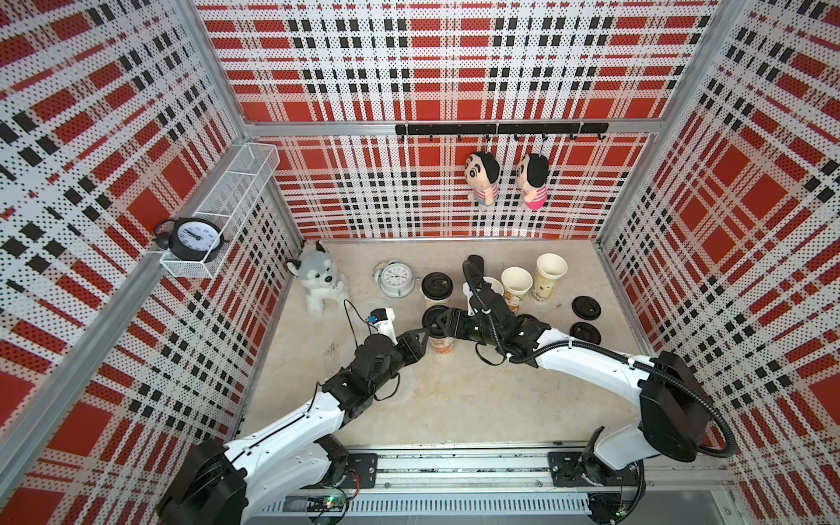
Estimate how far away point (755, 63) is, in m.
0.678
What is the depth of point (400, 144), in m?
0.973
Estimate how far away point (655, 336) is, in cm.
98.6
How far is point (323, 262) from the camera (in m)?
0.922
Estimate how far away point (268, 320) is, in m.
1.064
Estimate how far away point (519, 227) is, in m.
1.268
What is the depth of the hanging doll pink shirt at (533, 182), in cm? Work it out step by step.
Edge pixels: (533, 153), (533, 210)
Physical size ≈ 17.1 cm
Size in pixels = 210 − 153 = 57 px
Focal length ≈ 320 px
Depth = focal length × physical size / size in pixels = 320 × 17.1 / 57 = 96.0 cm
